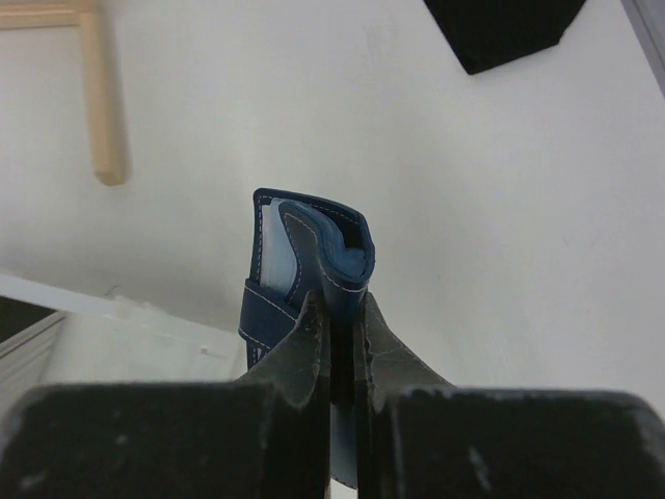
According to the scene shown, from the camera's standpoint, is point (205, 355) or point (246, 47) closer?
point (205, 355)

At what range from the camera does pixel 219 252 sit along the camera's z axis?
324 mm

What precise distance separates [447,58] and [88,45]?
28.0 cm

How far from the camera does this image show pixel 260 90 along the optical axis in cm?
35.5

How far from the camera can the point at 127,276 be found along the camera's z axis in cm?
31.2

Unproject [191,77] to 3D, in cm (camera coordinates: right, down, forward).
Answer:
(-10.8, -13.2, 34.9)

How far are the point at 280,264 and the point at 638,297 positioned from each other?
342mm

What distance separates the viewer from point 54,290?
27.6cm

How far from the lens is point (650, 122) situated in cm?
40.1

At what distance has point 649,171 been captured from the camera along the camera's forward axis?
389mm

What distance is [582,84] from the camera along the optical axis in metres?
0.399

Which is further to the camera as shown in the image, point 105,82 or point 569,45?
point 569,45

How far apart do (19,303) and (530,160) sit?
15.24 inches

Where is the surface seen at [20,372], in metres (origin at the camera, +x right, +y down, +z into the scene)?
(-0.186, 0.074, 0.273)

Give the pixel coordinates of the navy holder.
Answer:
[311, 255]

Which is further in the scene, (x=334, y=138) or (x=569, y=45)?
(x=569, y=45)

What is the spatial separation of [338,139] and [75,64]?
20.2 cm

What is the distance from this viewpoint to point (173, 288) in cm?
31.4
